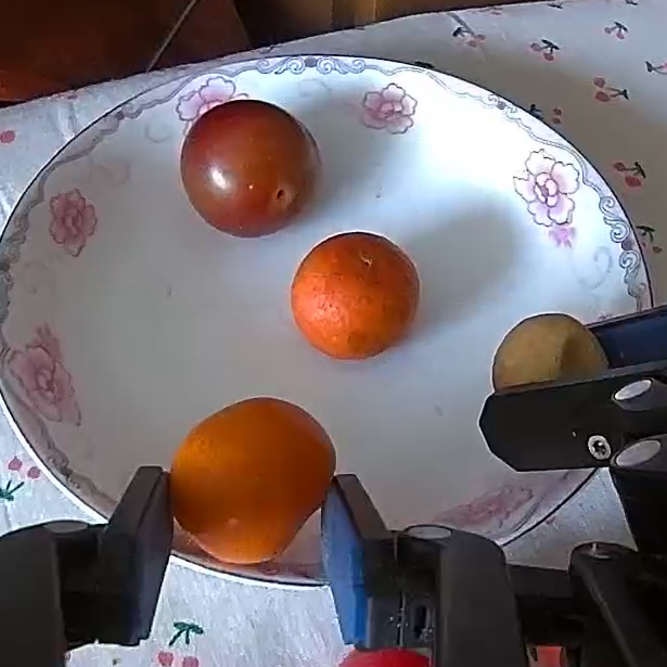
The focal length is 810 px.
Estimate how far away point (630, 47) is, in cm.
30.7
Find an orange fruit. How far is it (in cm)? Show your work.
Pixel: (252, 478)
Opposite edges: (196, 547), (301, 407)
Size in the image = √((301 − 196)² + (547 − 407)²) = 175 px
Physical size ≈ 3.3 cm
Depth = focal length × physical size ÷ size in the image = 810 × 3.3 ÷ 175 = 15.3 cm
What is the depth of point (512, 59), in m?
0.301
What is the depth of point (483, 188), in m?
0.253
